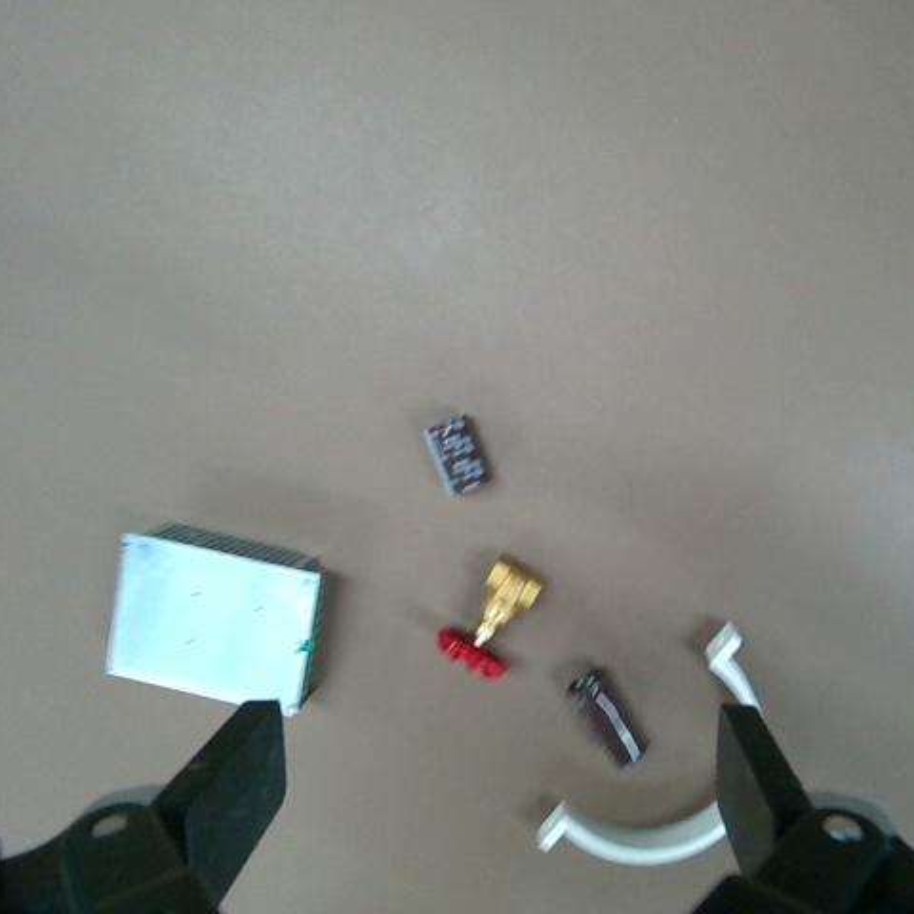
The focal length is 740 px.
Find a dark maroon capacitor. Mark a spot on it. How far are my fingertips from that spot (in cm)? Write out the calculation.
Where the fingertips would meet: at (500, 744), depth ≈ 16.4 cm
Dark maroon capacitor: at (598, 699), depth ≈ 48.9 cm
Forward = object depth - fingertip depth = 48.9 - 16.4 = 32.5 cm
Right of the fingertips ≈ 4.5 cm
Down from the fingertips ≈ 9.3 cm
Straight-line distance = √(forward² + right² + down²) = √(32.5² + 4.5² + 9.3²) = 34.1 cm
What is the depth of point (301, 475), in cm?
50.0
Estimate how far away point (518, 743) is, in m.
0.52
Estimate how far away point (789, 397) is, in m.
0.48
